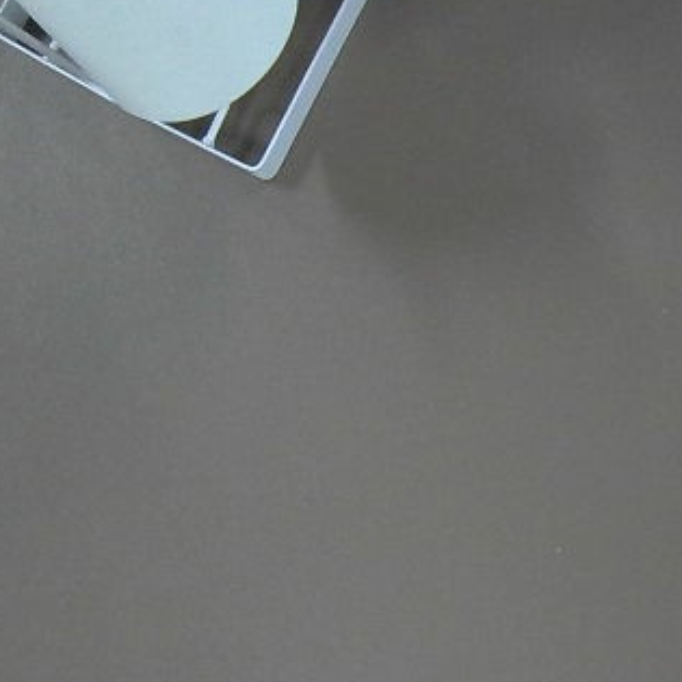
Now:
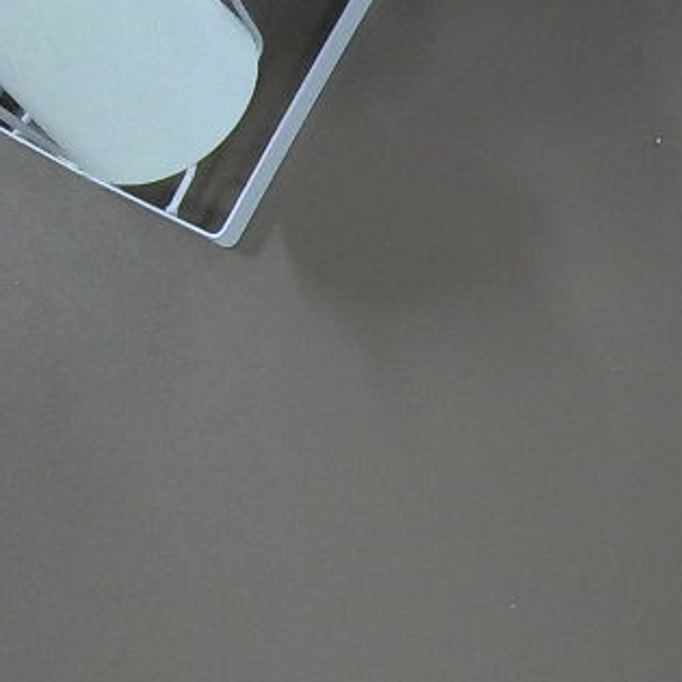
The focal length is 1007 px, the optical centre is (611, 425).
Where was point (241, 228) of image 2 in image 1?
[279, 160]
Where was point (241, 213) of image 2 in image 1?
[279, 144]
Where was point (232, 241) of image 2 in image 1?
[271, 174]
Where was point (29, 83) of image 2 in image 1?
[57, 14]
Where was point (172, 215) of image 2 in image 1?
[208, 146]
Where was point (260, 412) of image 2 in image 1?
[301, 351]
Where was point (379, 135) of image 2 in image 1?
[420, 61]
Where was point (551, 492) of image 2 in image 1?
[595, 438]
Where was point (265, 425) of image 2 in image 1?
[306, 364]
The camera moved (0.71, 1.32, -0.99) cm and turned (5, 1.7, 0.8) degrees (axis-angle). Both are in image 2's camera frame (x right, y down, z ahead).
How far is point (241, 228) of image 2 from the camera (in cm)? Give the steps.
In image 1: (279, 160)
Lens distortion: small
Corrected for the turn = (279, 160) rotated by (-5, -1.7, -0.8) degrees = (249, 255)
Parallax in y = 255 − 228 = 27 px
Pixels from centre = 255 − 425 = -170 px
Depth = (focal length × move down − pixels from centre × move ahead) ÷ parallax = (1007 × 1.32 − (-170) × (-0.99)) ÷ 27 = (1329.24 − 168.3) ÷ 27 = 1160.94 ÷ 27 = 43.0 cm
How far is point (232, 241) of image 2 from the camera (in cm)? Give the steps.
In image 1: (271, 174)
Lens distortion: small
Corrected for the turn = (271, 174) rotated by (-5, -1.7, -0.8) degrees = (241, 268)
Parallax in y = 268 − 241 = 27 px
Pixels from centre = 268 − 425 = -157 px
Depth = (focal length × move down − pixels from centre × move ahead) ÷ parallax = (1007 × 1.32 − (-157) × (-0.99)) ÷ 27 = (1329.24 − 155.43) ÷ 27 = 1173.81 ÷ 27 = 43.5 cm
